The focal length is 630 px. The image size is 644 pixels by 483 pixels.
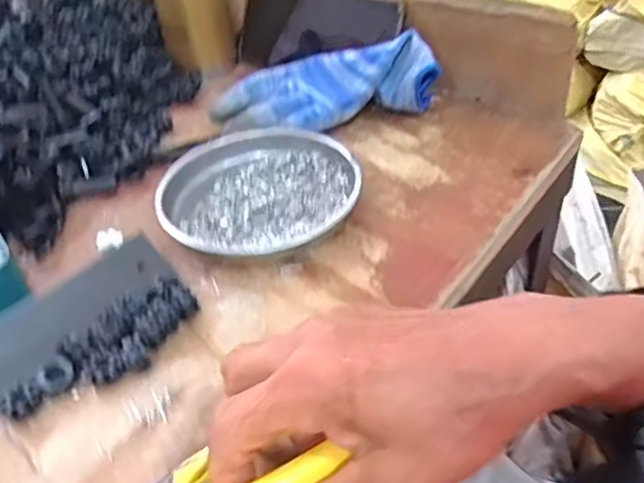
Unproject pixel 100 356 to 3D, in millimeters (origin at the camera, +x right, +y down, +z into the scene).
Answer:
(-112, 58, 319)

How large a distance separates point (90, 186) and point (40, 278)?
3.33 inches

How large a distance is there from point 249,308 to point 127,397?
0.080 m

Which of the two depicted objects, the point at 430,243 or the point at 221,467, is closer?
the point at 221,467

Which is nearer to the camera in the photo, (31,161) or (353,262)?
(353,262)

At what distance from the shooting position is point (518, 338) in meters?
0.215

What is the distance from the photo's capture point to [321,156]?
45.2cm

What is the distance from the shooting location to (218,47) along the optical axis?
0.580 m

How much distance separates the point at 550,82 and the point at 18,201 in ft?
1.265

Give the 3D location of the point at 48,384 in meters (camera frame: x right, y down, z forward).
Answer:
(-0.137, 0.072, 0.316)

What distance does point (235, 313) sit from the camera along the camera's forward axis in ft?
1.159

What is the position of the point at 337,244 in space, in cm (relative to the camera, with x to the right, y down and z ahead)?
(1.0, 0.2, 38.9)

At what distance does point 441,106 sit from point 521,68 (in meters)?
0.067

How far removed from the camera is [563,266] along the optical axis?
54.2 cm

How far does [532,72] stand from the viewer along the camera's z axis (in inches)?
18.37

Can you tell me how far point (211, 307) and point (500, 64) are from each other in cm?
29.0

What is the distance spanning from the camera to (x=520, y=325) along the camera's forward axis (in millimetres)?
221

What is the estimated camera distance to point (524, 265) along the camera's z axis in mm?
531

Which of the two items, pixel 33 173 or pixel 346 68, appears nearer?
pixel 33 173

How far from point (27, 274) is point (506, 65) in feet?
1.205

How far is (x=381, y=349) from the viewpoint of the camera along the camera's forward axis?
0.216 meters

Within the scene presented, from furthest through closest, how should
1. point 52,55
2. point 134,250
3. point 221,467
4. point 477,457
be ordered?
point 52,55 > point 134,250 > point 221,467 > point 477,457

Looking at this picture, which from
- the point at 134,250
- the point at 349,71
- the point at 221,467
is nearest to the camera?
the point at 221,467
